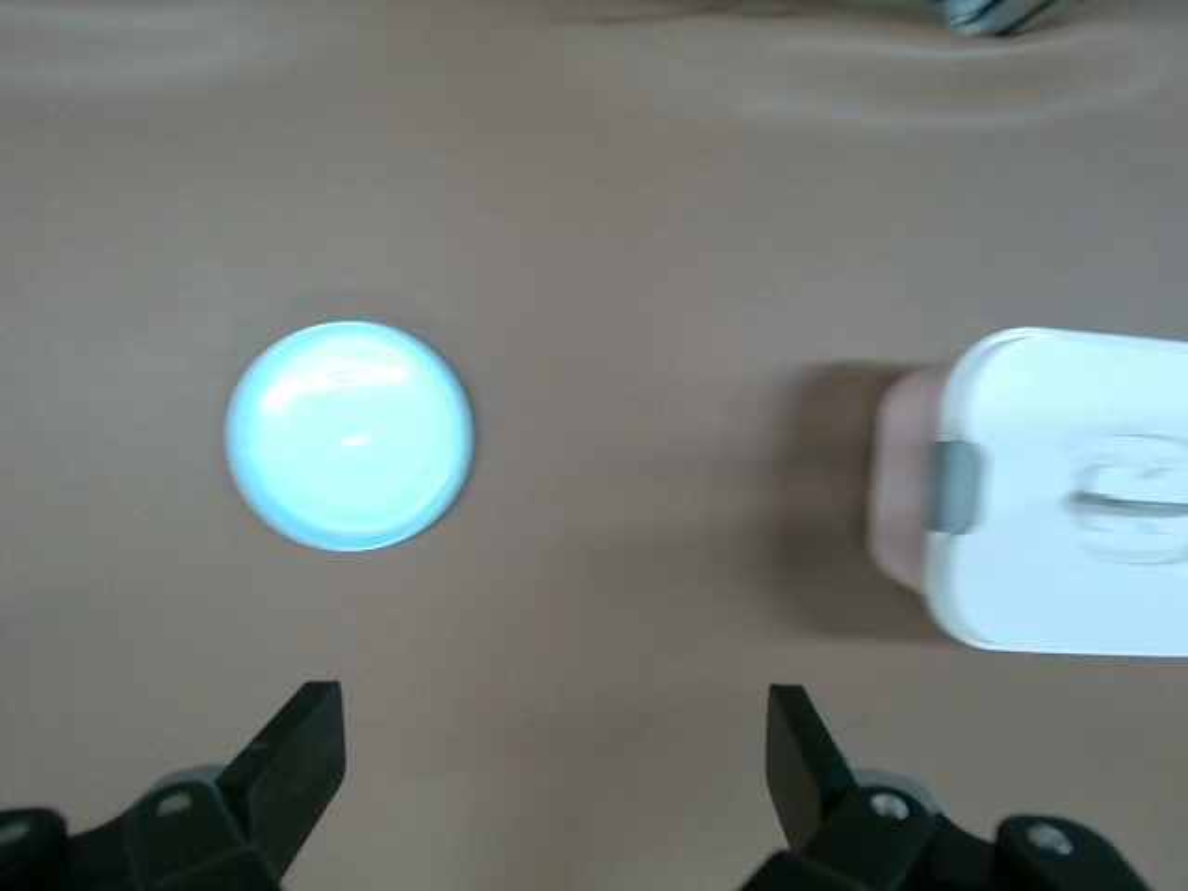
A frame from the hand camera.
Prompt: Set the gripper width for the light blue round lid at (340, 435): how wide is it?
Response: 19.5 centimeters

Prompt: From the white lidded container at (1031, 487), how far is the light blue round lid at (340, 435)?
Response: 53.2 centimeters

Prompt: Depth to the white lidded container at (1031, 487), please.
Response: 51.7 centimeters

